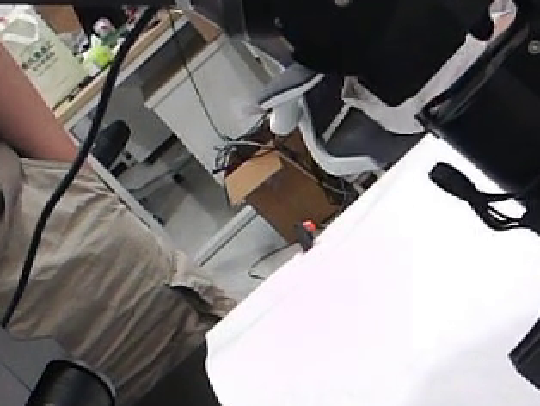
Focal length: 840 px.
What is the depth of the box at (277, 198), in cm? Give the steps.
True span ~ 20.3 cm
Edge pixels: (265, 217), (300, 166)
Apparent span = sqrt((300 - 265)**2 + (217 - 166)**2) = 62 px
Distance = focal length * true span / apparent span = 840 * 20.3 / 62 = 275.0 cm
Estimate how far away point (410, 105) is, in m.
0.312
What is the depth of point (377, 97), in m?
0.315
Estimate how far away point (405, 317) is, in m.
0.589
